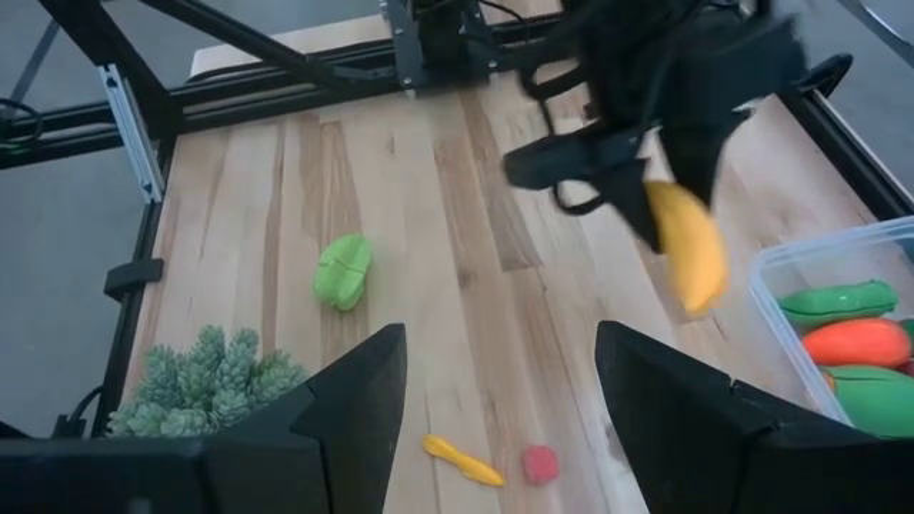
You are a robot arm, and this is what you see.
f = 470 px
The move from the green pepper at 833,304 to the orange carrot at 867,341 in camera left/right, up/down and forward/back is 0.5 centimeters right, 2.5 centimeters down and 2.6 centimeters back.
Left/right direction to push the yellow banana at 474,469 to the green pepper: right.
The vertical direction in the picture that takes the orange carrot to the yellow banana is down.
